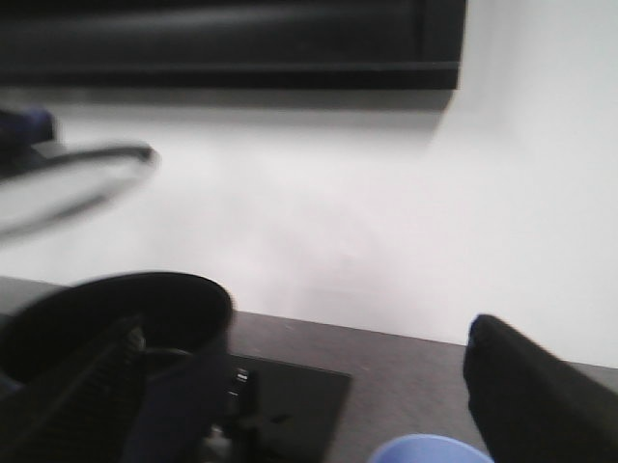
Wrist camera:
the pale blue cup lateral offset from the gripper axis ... 2.7 inches right
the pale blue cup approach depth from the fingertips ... 5.8 inches
